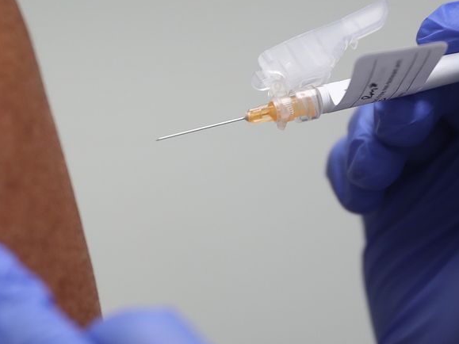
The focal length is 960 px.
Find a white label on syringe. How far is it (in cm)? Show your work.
Location: (391, 74)
Edges: (333, 108), (445, 49)
Size in pixels = √((445 - 333)² + (108 - 49)²) = 127 px
Real size ≈ 3.3 cm
Depth = focal length · real size / size in pixels = 960 · 3.3 / 127 = 24.9 cm
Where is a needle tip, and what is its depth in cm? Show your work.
Location: (201, 128)
Edges: (158, 139), (245, 117)
Size in pixels = √((245 - 158)² + (139 - 117)²) = 90 px
Real size ≈ 2.4 cm
Depth = focal length · real size / size in pixels = 960 · 2.4 / 90 = 25.6 cm
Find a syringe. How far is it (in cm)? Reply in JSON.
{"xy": [437, 70], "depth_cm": 26.9}
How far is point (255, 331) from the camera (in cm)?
39.7
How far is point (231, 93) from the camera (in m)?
0.38
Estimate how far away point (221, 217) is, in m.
0.39
